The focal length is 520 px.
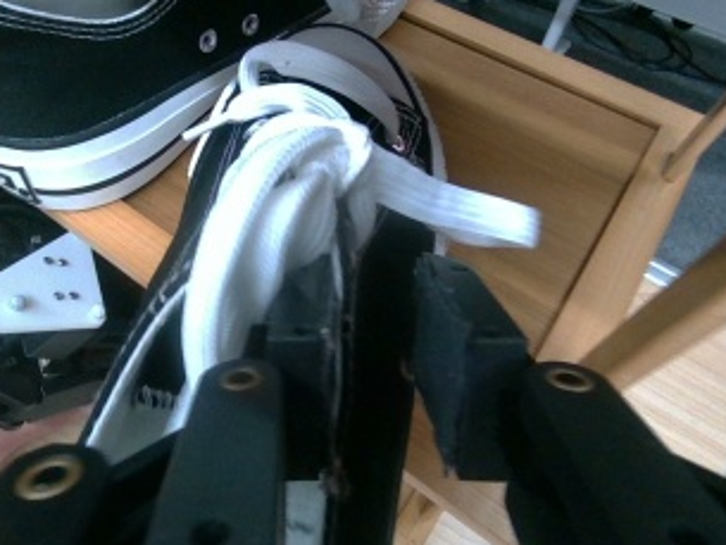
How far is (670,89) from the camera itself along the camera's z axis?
5.302ft

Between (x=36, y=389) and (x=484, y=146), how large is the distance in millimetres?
251

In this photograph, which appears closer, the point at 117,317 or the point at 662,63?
the point at 117,317

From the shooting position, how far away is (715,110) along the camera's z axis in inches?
8.45

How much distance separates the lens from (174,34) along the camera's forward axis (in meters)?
0.173

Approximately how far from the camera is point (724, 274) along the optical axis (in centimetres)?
9.8

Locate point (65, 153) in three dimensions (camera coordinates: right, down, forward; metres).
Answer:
(-0.102, -0.041, 0.170)

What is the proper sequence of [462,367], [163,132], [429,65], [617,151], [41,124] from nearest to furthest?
[462,367]
[41,124]
[163,132]
[617,151]
[429,65]

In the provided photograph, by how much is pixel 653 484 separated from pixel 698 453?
38.3 centimetres

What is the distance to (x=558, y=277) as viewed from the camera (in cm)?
20.3

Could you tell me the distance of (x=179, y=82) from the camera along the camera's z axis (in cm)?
18.4

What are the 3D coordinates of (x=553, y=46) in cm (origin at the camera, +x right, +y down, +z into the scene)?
(55.0, -65.8, 154.8)

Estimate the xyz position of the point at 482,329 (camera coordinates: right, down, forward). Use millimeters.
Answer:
(17, 9, 78)

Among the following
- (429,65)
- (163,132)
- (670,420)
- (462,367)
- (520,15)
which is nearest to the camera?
(462,367)

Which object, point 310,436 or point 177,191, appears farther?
point 177,191

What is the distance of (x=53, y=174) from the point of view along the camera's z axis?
0.172 metres

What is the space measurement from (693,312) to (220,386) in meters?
0.089

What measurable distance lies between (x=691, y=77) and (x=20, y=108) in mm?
1950

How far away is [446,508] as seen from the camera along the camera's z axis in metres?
0.155

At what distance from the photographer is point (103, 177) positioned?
18.2 centimetres

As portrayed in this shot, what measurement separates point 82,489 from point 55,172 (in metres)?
0.153

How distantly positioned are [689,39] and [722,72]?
0.581 ft

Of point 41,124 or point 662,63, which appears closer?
point 41,124
